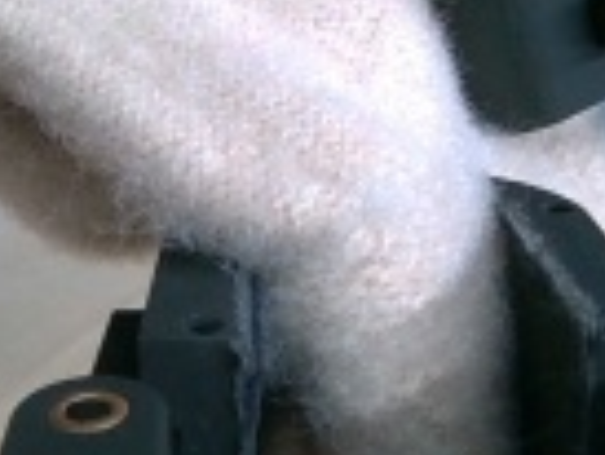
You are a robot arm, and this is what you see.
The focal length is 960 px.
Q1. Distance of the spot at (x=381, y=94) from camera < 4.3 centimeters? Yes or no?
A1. No.

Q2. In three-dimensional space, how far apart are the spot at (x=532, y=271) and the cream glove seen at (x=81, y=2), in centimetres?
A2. 4.5

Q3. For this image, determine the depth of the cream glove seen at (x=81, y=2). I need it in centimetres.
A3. 8.0

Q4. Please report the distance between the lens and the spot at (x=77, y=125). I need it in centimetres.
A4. 8.2

